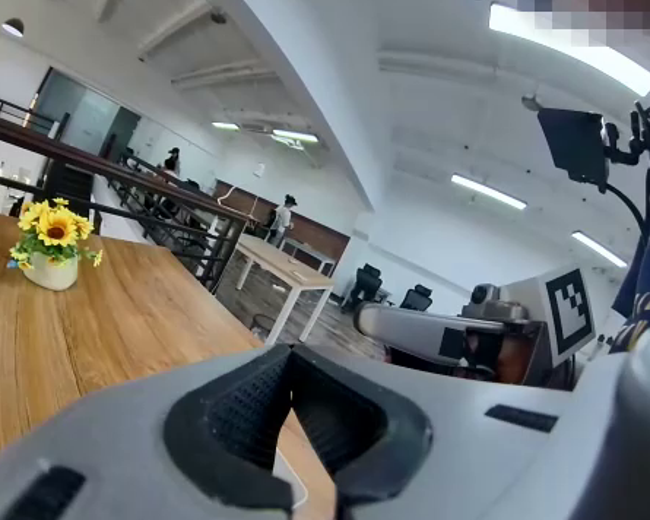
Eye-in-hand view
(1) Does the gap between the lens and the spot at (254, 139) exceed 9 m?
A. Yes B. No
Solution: B
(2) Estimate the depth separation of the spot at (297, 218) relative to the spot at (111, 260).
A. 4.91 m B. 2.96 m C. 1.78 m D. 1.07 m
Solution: A
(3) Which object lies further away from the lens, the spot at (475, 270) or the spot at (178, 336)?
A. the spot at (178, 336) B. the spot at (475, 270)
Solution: B
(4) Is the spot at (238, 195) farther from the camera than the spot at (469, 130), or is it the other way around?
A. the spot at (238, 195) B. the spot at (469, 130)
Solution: A
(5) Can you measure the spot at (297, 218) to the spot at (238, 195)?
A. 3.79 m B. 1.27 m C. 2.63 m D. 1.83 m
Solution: D
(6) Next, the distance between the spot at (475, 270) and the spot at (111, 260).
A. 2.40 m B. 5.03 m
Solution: B
